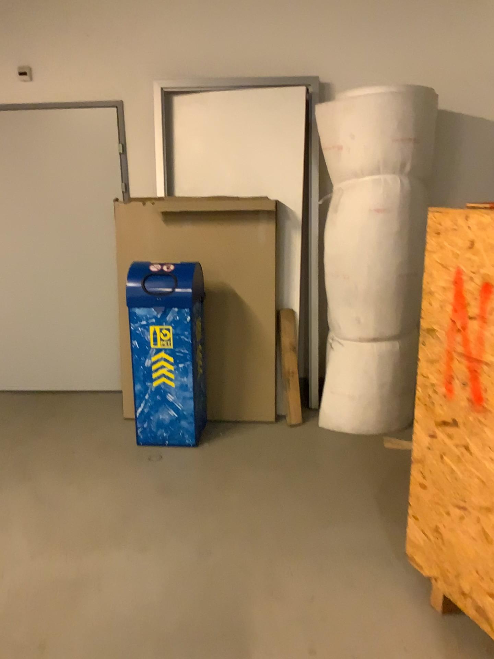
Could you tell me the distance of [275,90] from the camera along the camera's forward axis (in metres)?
3.43

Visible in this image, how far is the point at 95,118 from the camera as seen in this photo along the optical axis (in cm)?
366

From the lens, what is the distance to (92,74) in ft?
11.8

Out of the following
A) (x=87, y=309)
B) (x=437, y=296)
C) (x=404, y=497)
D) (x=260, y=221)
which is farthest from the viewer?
(x=87, y=309)

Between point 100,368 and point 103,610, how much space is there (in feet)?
7.48

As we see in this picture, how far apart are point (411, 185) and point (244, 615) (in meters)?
2.34

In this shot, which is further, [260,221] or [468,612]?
[260,221]

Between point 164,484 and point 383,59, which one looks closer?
point 164,484

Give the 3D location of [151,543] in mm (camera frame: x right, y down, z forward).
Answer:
(-407, 954, 2371)

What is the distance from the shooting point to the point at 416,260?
10.7 feet

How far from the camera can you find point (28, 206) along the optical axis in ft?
12.6

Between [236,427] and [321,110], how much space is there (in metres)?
1.96

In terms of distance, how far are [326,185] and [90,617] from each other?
255 cm

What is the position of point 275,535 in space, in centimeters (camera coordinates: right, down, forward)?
(13, 94, 242)

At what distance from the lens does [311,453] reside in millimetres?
3154

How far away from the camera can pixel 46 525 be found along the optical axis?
2500mm

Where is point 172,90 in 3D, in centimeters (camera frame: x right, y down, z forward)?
(-48, -151, 357)

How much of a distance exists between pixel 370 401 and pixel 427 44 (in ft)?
7.45

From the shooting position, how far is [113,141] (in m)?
3.69

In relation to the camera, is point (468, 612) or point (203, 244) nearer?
point (468, 612)

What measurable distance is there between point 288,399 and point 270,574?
145 centimetres

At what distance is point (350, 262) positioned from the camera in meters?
3.20

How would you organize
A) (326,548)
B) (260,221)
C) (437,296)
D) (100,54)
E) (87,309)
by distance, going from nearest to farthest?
1. (437,296)
2. (326,548)
3. (260,221)
4. (100,54)
5. (87,309)
